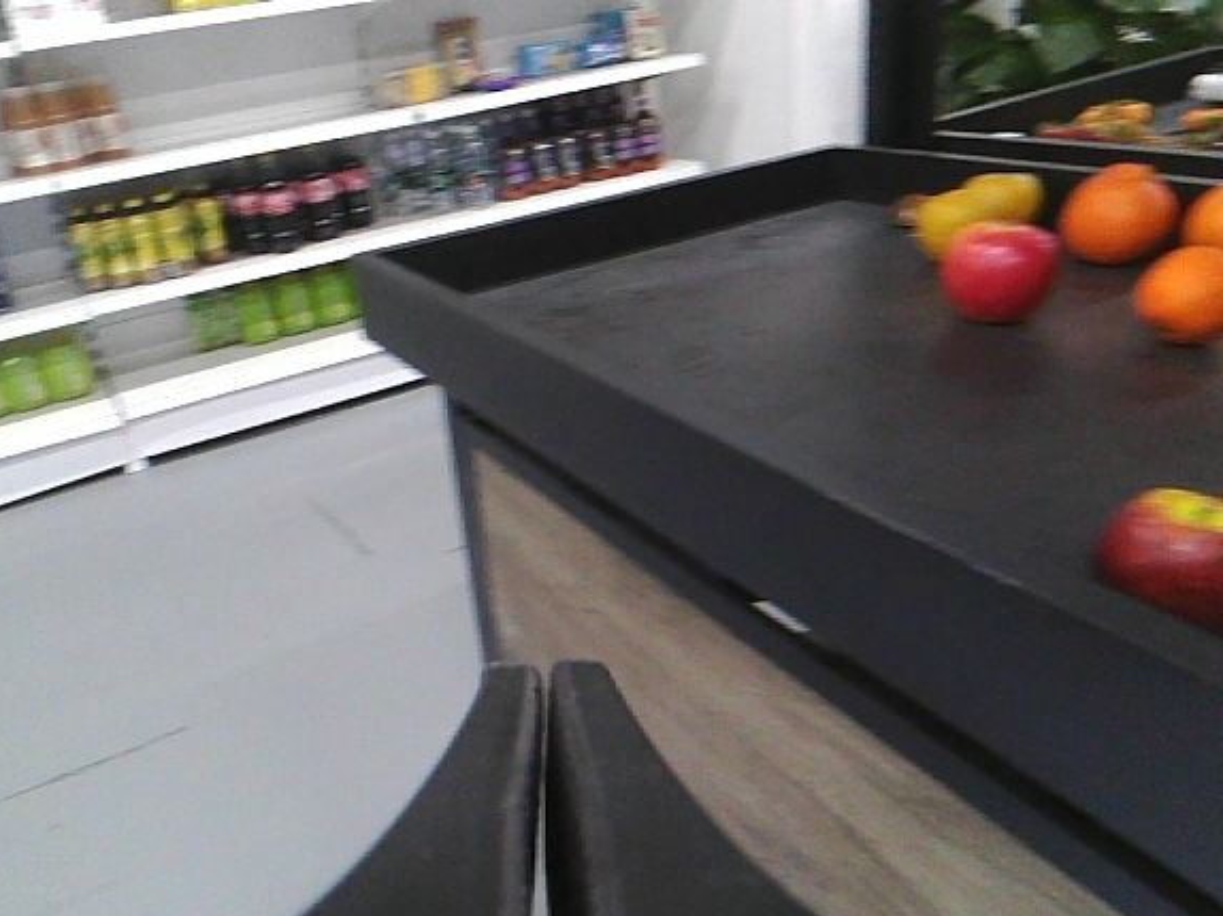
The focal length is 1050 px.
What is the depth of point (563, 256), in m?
1.31
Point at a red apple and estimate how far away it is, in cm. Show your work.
Position in the image: (998, 267)
Edges: (1000, 222), (1000, 322)
Size in the image = 322 - 222 = 100 px
Physical size ≈ 8.7 cm
Depth = focal length · physical size / size in the image = 1050 · 8.7 / 100 = 91.3 cm
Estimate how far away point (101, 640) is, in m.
1.98
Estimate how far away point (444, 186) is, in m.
3.03
